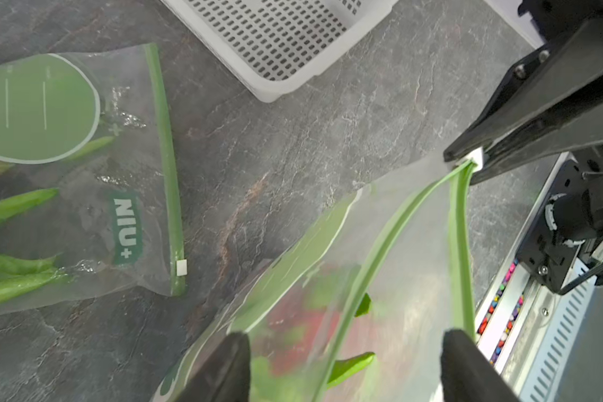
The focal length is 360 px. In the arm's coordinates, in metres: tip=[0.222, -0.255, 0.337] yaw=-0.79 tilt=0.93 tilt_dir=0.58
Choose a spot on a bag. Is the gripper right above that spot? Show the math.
Bag: at (5, 199)
Spot straight below the gripper: (260, 332)
Error right in the picture ≈ -0.225 m
Error up in the picture ≈ 0.098 m
Picture right, in the arm's axes = (cos(yaw), sin(yaw)) = (cos(-0.79), sin(-0.79)) = (0.704, -0.710)
Picture up, in the arm's axes = (-sin(yaw), cos(yaw)) = (0.710, 0.704)
Move = error right × picture right + error up × picture up = -0.225 × (0.704, -0.710) + 0.098 × (0.710, 0.704) = (-0.089, 0.229) m
Target = tip + move = (0.222, -0.255) + (-0.089, 0.229) = (0.133, -0.026) m
Distance to move = √((-0.089)² + 0.229²) = 0.246 m
Lined up (within 0.02 m)? 0.246 ≥ 0.02, so no
